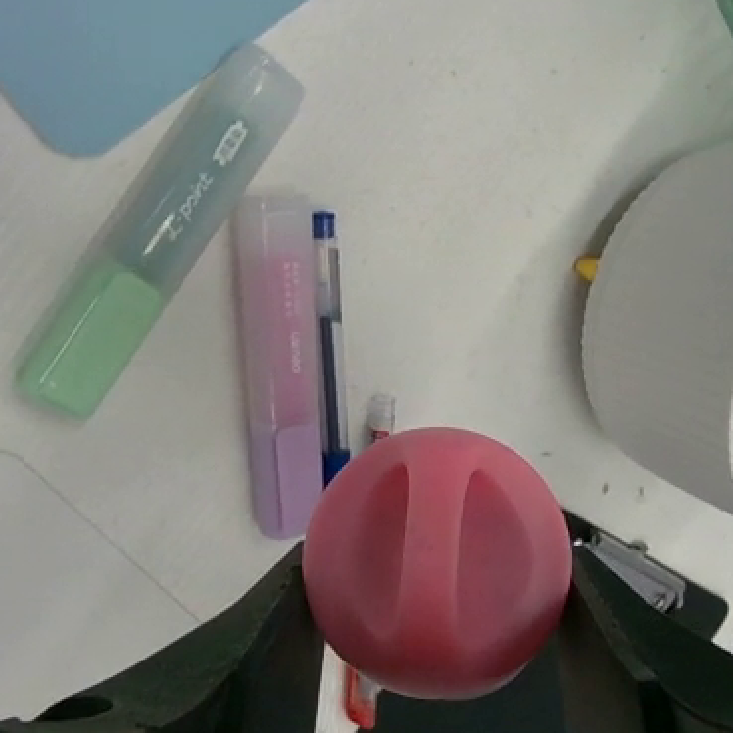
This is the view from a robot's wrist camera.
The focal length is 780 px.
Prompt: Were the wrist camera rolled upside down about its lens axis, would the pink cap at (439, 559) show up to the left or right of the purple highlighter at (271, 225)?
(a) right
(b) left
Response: b

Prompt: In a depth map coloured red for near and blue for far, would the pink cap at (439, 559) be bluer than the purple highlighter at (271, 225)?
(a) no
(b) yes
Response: a

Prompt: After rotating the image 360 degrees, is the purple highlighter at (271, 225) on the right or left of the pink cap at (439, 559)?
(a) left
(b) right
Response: a

